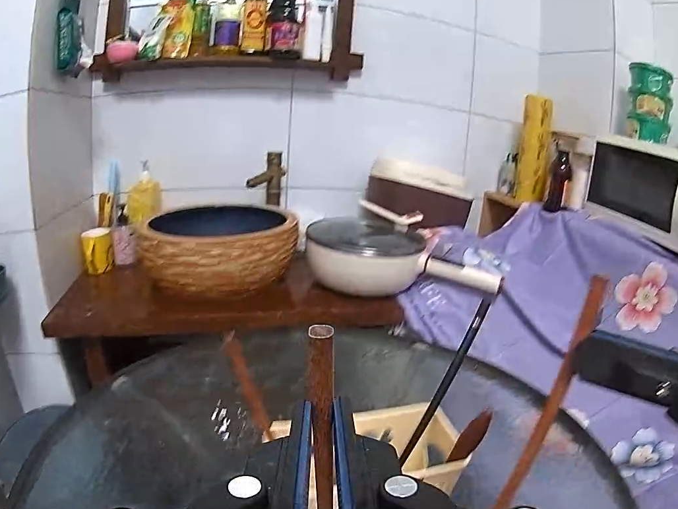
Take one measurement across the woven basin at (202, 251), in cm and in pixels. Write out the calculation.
True size: about 34.8 cm
Opposite edges: (138, 251), (294, 251)
Apparent size = 294 - 138 = 156 px
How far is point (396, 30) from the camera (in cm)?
103.4
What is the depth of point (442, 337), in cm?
86.4
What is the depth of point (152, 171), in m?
1.065
